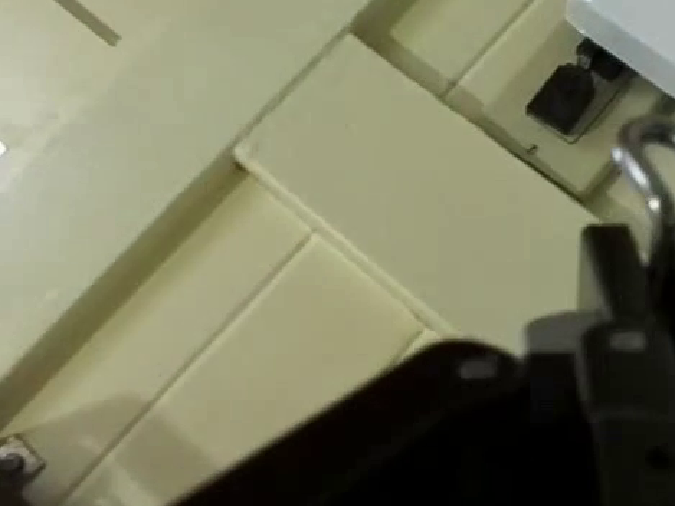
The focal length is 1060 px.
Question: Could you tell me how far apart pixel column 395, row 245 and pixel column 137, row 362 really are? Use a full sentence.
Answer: The vector from pixel column 395, row 245 to pixel column 137, row 362 has a length of 15.5 centimetres.

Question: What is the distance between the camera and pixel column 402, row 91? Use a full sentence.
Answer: The range from the camera to pixel column 402, row 91 is 59.6 centimetres.

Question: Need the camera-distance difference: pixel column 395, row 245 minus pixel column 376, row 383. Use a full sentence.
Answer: The depth of pixel column 395, row 245 exceeds that of pixel column 376, row 383 by 44.2 centimetres.

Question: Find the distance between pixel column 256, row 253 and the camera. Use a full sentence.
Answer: From the viewpoint of this photo, pixel column 256, row 253 is 59.4 centimetres away.

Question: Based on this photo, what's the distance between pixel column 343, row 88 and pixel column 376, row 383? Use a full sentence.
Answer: Pixel column 343, row 88 and pixel column 376, row 383 sit about 49.5 centimetres from each other.

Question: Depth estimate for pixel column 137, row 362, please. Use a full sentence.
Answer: Pixel column 137, row 362 appears at a camera distance of 59.0 centimetres.

